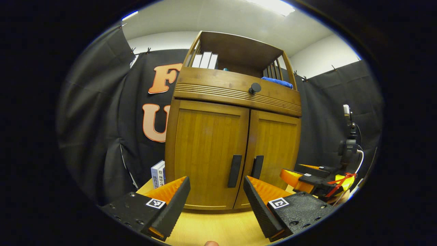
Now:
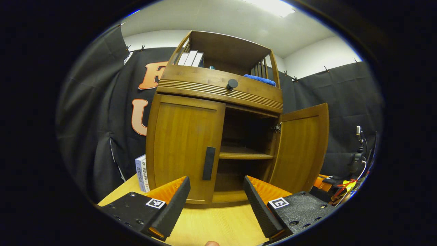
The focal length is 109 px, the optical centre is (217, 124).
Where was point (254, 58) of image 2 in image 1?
[267, 60]
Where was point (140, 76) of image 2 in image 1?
[149, 79]
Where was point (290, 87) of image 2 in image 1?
[301, 88]
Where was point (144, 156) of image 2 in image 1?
[161, 164]
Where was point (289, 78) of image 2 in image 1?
[299, 77]
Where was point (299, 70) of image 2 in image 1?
[307, 70]
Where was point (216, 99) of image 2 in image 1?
[239, 104]
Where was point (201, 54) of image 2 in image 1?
[216, 55]
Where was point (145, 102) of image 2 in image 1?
[157, 107]
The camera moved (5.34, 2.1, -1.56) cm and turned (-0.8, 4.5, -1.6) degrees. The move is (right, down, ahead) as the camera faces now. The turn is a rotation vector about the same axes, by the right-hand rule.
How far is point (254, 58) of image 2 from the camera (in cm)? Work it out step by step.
Match in image 1: (267, 60)
Lens distortion: too large to triangulate
Estimated depth ~ 68.0 cm
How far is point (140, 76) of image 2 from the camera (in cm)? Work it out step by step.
Match in image 1: (149, 79)
Lens distortion: too large to triangulate
Estimated depth ~ 67.0 cm
